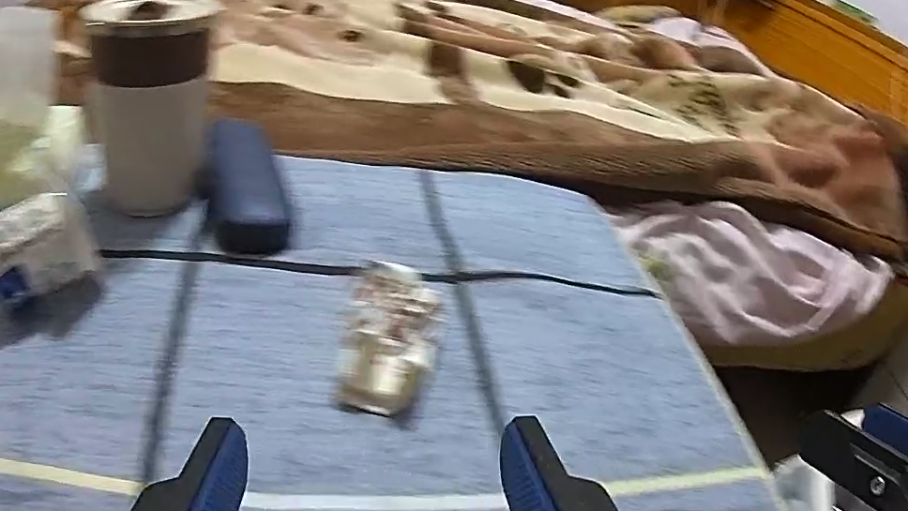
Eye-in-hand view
Find a small white packet. Give the pixel, then the depth in millimeters. It may not be in the frame, in which case answer 'skip'.
=> [36, 248], 251 millimeters
Need depth of the lidded cup from the camera. It may not be in the frame, in which case answer 'skip'.
=> About 308 millimeters.
Does the photo show a dark blue case? Return a boolean.
=> True
